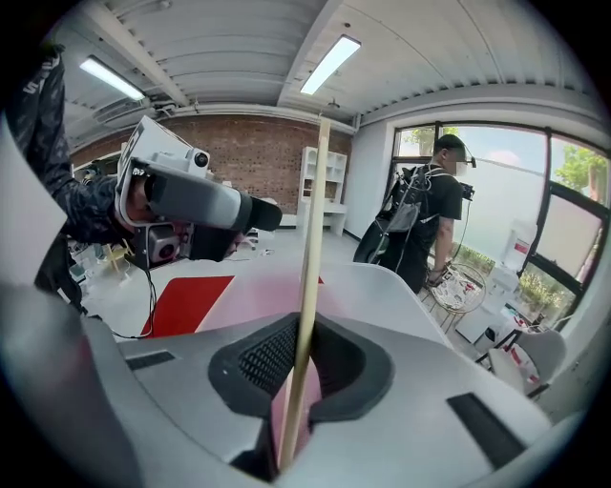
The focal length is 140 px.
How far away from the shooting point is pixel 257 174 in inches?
117.86

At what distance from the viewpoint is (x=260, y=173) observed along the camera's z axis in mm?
3002

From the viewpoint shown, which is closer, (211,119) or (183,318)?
(183,318)

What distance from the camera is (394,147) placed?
2.381 metres

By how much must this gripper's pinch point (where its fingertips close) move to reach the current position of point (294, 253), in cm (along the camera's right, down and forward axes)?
(-16.1, 14.4, 243.1)

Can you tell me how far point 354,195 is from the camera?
10.892 feet

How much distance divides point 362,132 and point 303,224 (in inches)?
105.02

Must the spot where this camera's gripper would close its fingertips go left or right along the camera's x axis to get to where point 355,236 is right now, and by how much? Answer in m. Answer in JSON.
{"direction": "right", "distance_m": 1.276}

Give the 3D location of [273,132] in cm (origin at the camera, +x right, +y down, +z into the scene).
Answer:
(-66.8, -242.2, 268.8)

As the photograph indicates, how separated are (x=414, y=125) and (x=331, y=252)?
2974 millimetres

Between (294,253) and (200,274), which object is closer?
(200,274)

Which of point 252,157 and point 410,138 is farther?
point 252,157

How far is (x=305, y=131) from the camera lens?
112.91 inches

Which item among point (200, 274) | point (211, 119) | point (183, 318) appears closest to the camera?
point (183, 318)

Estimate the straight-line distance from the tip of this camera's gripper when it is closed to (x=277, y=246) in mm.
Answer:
2653

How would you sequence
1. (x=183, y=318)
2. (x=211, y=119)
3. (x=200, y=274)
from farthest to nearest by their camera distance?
(x=211, y=119) > (x=200, y=274) > (x=183, y=318)

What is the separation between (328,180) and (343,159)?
636 millimetres

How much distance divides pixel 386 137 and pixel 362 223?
6.263 ft

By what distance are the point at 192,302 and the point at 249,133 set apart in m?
3.426

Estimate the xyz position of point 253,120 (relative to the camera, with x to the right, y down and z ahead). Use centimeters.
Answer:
(-107.8, -259.9, 245.0)

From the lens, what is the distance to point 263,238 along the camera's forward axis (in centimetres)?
295.8

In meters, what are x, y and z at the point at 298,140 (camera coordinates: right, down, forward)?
(-0.129, -2.338, 2.921)

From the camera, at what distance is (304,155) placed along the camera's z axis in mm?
2964

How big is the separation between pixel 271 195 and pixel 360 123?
2.757 meters

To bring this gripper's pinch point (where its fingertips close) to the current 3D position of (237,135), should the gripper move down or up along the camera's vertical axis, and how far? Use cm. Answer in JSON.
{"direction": "up", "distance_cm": 231.1}

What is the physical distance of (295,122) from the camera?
2.719 meters

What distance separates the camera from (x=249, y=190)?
3.082m
